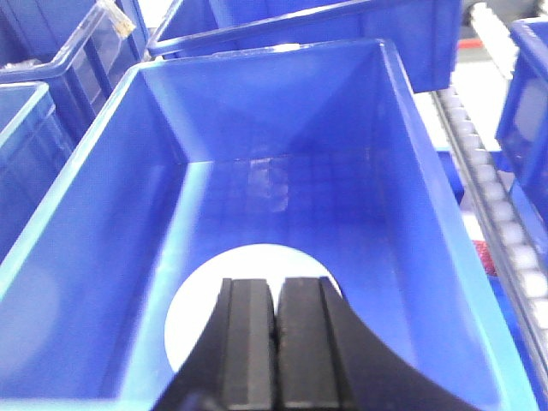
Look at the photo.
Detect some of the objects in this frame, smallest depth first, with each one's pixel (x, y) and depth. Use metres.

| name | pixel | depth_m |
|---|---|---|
| blue plastic bin | [34, 145] | 0.542 |
| blue plastic bin | [522, 129] | 0.549 |
| blue plastic bin | [425, 32] | 0.632 |
| blue plastic bin | [74, 47] | 0.648 |
| blue plastic bin | [324, 151] | 0.649 |

